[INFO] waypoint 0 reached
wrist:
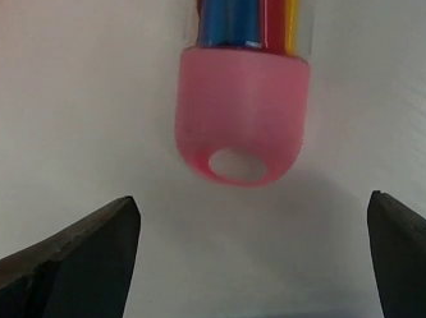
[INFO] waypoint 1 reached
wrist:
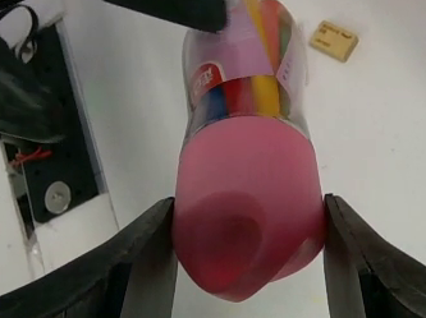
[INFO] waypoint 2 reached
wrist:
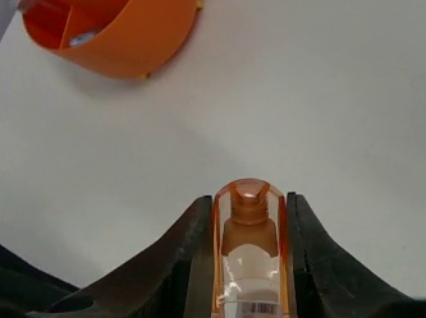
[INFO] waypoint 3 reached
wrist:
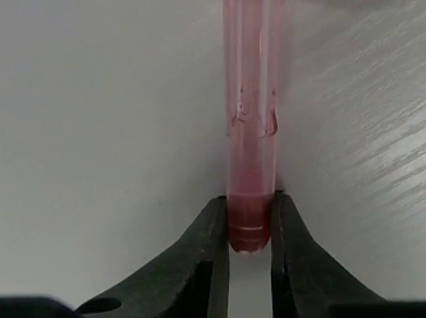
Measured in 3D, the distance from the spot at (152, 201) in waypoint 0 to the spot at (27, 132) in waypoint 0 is 6 centimeters.
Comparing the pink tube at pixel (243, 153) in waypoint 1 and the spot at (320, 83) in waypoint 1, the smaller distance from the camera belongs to the pink tube at pixel (243, 153) in waypoint 1.
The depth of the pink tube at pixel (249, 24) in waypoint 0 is 15 centimeters.
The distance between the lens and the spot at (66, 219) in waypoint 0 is 21 centimeters.
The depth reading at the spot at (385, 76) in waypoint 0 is 17 centimeters.
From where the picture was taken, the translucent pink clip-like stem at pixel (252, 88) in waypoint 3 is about 12 centimeters away.
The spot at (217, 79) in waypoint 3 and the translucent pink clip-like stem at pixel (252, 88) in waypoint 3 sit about 2 centimeters from each other.
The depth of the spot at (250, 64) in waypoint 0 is 15 centimeters.
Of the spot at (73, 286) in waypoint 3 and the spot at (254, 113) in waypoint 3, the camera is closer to the spot at (254, 113) in waypoint 3.
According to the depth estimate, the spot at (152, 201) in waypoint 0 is 20 centimeters from the camera.
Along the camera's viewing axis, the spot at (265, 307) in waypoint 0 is 18 centimeters out.
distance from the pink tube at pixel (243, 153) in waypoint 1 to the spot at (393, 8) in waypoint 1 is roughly 30 centimeters
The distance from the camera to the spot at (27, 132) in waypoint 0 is 21 centimeters.
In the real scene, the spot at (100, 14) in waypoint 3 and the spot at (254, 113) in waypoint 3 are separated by 5 centimeters, point to point.
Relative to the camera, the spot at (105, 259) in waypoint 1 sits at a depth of 10 centimeters.
